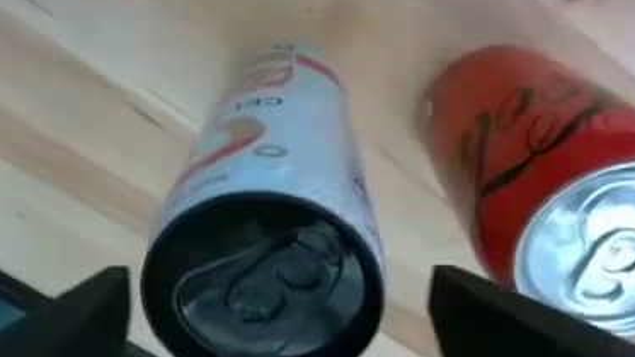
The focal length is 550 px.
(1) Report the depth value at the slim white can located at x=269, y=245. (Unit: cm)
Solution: about 11.8 cm
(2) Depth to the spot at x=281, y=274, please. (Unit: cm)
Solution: about 12.0 cm
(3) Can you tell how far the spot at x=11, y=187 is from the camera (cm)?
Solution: about 27.6 cm
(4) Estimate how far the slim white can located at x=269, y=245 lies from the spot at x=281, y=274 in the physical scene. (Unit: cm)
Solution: about 0.7 cm
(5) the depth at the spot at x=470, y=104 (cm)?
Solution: about 20.7 cm
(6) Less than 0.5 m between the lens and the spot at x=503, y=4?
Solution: yep
